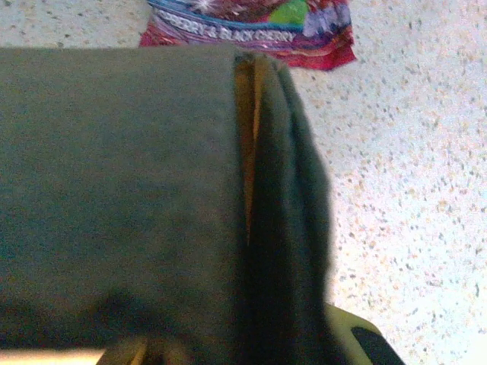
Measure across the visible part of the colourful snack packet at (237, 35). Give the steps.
Physical size ~ 11.2 cm
Edges: (142, 35), (352, 35)
Size in pixels = 352 - 142 = 210 px
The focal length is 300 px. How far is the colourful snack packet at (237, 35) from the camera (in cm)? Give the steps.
Depth = focal length * physical size / size in pixels = 300 * 11.2 / 210 = 16.0 cm
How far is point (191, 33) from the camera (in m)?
0.145
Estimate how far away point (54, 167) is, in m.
0.156
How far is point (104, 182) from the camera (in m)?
0.153
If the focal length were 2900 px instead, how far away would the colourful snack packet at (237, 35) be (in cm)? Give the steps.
Depth = focal length * physical size / size in pixels = 2900 * 11.2 / 210 = 154.7 cm
